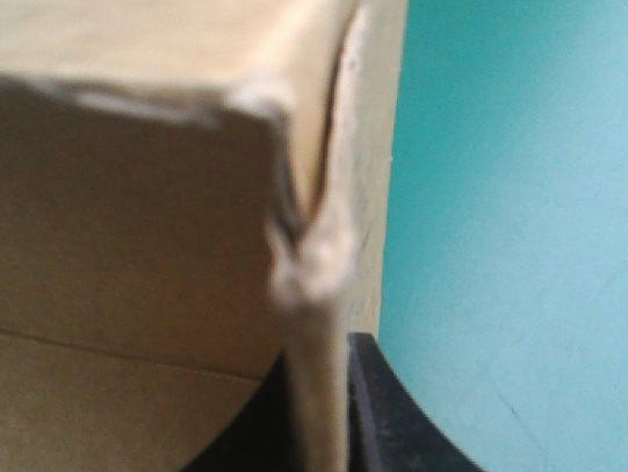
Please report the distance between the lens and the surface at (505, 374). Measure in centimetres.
Roughly 22.5 cm.
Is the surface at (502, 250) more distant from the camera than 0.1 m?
yes
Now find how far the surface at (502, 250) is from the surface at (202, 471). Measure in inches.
Somewhere around 8.1 in.
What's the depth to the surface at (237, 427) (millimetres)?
Approximately 84 mm.
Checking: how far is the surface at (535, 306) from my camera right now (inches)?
Close to 9.3 in.
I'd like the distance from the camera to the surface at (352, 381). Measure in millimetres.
98 mm from the camera.
